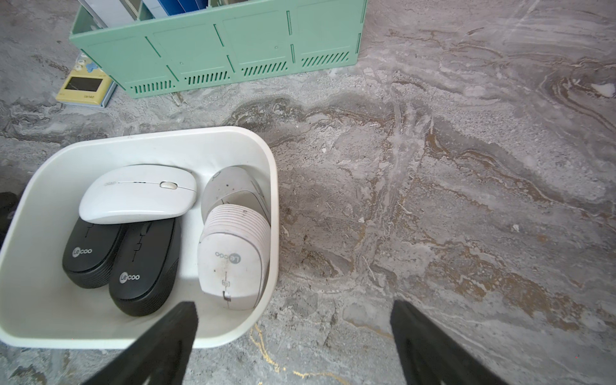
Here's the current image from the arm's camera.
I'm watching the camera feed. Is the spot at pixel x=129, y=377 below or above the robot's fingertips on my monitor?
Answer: below
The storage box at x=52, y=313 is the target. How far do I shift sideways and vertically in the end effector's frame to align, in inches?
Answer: 8.7 inches left and 3.7 inches down
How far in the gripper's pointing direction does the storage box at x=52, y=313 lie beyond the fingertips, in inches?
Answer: 2.5 inches
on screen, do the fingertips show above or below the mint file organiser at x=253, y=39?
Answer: below
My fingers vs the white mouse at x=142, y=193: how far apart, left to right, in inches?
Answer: 6.2 inches left
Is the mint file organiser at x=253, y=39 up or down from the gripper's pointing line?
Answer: up
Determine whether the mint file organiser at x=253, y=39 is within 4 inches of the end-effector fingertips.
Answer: no
